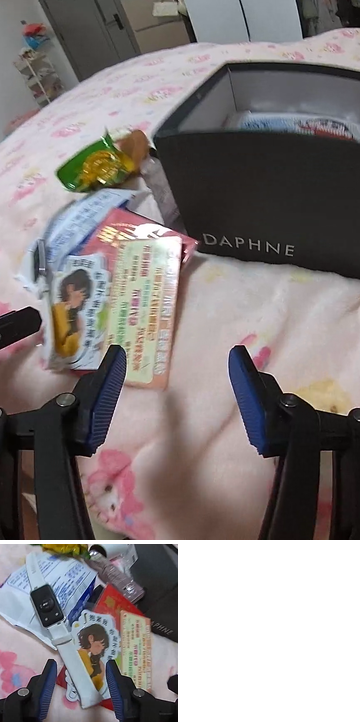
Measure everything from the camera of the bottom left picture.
[request] What depth does the camera see the white watch at [47, 604] at in metres?
[reply] 0.143 m
[request] depth from camera for the cartoon card at [93, 646]
I need it in metres.
[reply] 0.154 m
[request] what's the real distance the surface at [145, 562] to the white watch at [47, 604]
I need it in metres.
[reply] 0.197 m
[request] Of the two, the tube at [116, 574] and the surface at [56, 547], which is closest to the camera?
[reply] the surface at [56, 547]
[request] Which would the camera see as farther away: the surface at [50, 632] or the red envelope at [116, 601]?
[reply] the red envelope at [116, 601]
[request] How far are the red envelope at [116, 601] and the tube at [116, 574] from each other in metres?
[reply] 0.071 m
[request] Would you say the surface at [166, 566] or the surface at [76, 627] is farther from the camera?
[reply] the surface at [166, 566]
